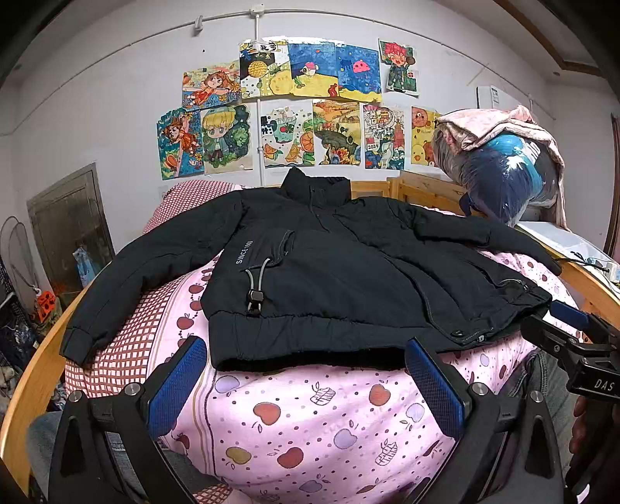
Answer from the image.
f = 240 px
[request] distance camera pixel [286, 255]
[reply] 22.4 cm
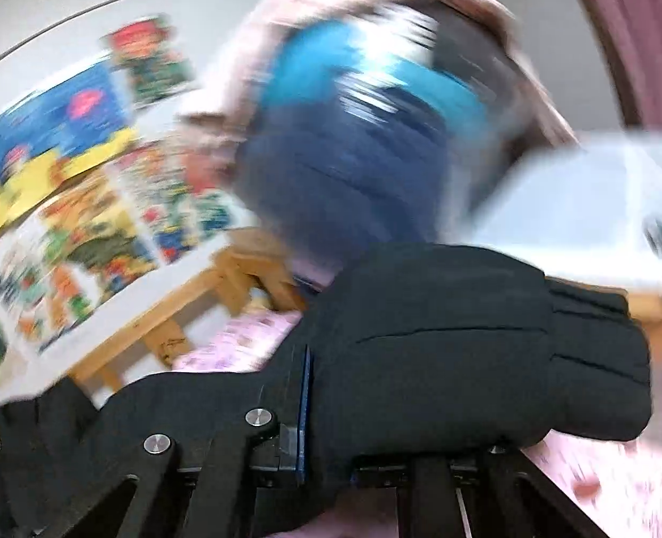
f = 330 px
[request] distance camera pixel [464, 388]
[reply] 7.1 cm
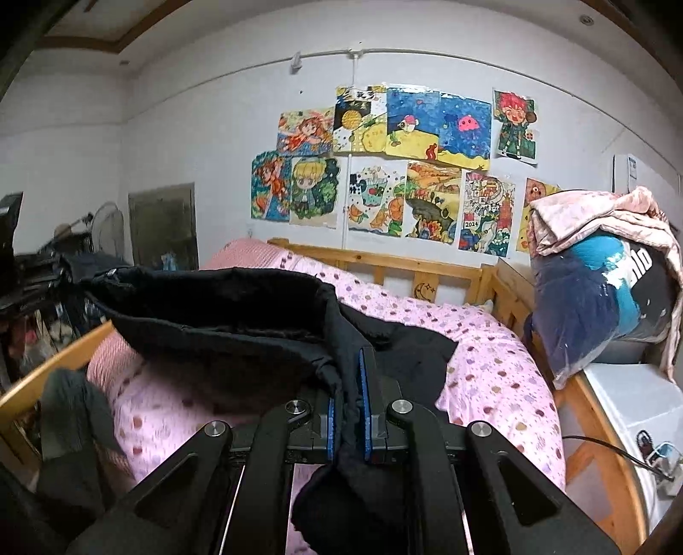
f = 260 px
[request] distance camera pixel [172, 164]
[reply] 145.5 cm
